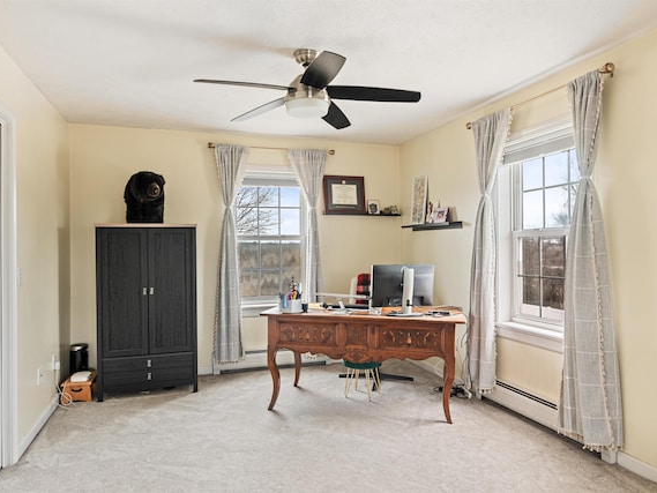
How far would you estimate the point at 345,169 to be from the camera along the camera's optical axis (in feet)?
17.4

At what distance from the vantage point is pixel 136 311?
402 centimetres

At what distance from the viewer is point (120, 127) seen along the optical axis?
4.50m

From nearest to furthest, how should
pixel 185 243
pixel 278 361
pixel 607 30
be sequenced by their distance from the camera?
pixel 607 30 < pixel 185 243 < pixel 278 361

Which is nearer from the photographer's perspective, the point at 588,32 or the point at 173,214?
the point at 588,32

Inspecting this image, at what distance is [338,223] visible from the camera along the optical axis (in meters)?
5.29

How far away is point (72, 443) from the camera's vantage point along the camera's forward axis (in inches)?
121

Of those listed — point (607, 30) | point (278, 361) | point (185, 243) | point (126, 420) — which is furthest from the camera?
point (278, 361)

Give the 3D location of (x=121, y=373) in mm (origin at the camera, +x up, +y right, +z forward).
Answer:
(-1123, -1828, 3967)

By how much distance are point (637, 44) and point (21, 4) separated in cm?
332

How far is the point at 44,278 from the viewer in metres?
3.52

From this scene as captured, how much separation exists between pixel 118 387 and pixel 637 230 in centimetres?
411

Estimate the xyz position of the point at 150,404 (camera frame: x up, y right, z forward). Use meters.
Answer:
(-1.35, -1.52, 3.83)

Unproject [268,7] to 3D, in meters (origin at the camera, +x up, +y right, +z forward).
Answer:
(1.19, -0.30, 2.24)

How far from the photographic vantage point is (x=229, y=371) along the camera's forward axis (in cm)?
479

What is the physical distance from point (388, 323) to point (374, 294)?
0.98 ft

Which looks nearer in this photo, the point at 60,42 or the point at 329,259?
the point at 60,42

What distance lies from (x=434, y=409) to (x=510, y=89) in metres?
2.62

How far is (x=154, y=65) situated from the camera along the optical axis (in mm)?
2978

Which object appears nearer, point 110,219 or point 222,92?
point 222,92

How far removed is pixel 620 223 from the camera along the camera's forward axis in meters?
2.71

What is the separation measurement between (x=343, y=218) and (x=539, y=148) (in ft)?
7.91

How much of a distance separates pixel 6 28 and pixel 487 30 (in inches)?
105
